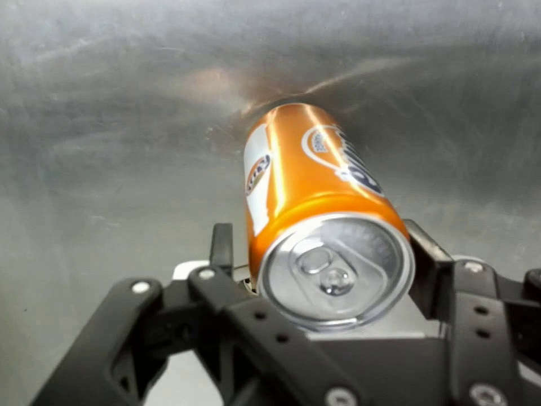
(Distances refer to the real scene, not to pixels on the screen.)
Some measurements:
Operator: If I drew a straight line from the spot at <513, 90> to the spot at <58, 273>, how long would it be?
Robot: 11.3 inches
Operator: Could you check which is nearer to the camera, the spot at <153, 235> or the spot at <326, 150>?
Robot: The spot at <326, 150> is in front.
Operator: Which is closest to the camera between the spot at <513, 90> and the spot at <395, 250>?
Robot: The spot at <395, 250> is closer.
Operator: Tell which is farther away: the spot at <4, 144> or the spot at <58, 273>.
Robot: That would be the spot at <58, 273>.
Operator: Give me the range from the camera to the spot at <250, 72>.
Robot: 8.2 inches from the camera.
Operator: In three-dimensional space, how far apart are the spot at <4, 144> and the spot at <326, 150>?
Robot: Around 6.9 inches.
